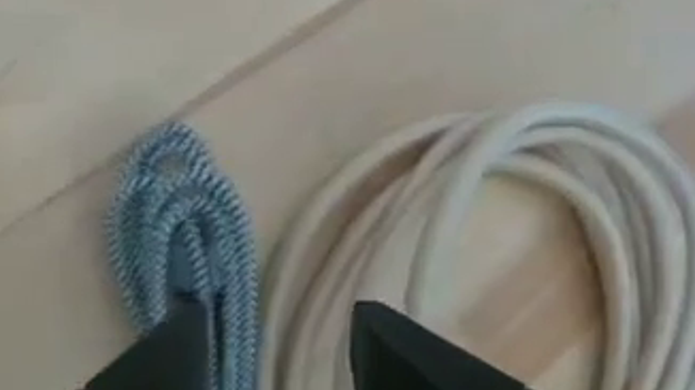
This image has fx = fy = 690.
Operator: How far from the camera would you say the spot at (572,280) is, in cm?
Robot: I'd say 23.3 cm.
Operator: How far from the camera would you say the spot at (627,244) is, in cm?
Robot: I'd say 24.5 cm.
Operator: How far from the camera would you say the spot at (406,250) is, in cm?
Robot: I'd say 19.3 cm.
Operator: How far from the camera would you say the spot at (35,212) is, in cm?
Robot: I'd say 13.7 cm.
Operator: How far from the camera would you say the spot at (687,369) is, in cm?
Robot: I'd say 26.5 cm.
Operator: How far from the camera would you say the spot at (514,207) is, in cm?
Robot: I'd say 21.6 cm.
